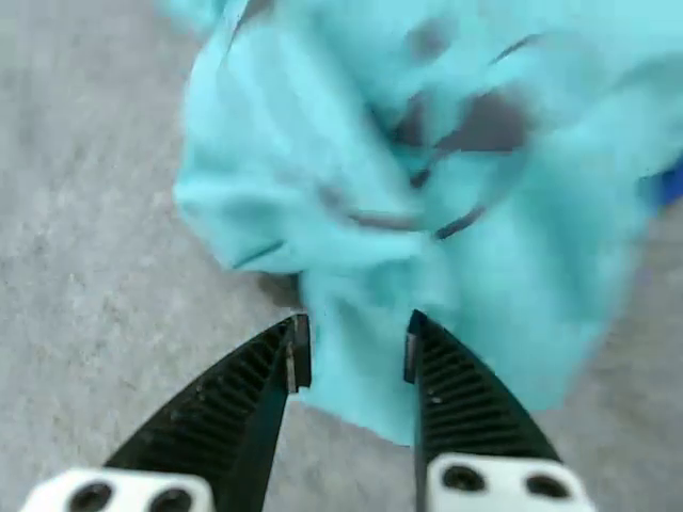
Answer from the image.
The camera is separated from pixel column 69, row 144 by 21.5 cm.
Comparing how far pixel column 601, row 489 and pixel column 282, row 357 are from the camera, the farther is pixel column 601, row 489.
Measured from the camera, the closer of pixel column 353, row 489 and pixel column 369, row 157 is pixel column 369, row 157.
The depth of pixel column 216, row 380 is 10.1 cm.
